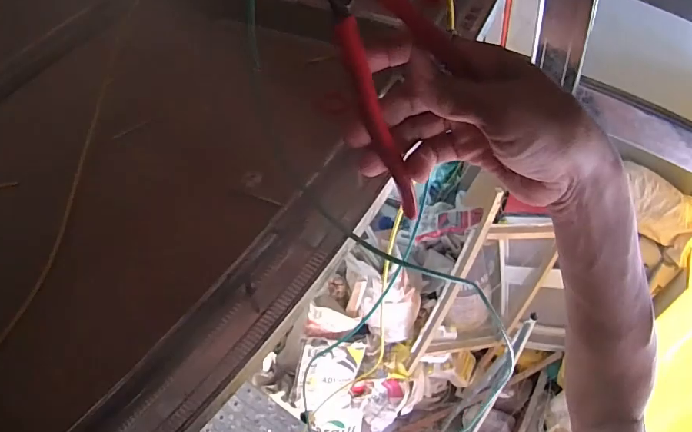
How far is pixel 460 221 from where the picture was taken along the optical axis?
3134mm

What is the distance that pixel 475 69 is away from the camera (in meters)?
0.241

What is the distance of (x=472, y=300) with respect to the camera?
9.288 ft

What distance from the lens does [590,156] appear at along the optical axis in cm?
23.2

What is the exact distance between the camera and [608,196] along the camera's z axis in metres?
0.252

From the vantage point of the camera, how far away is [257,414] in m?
1.601

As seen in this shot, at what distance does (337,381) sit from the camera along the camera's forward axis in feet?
9.492
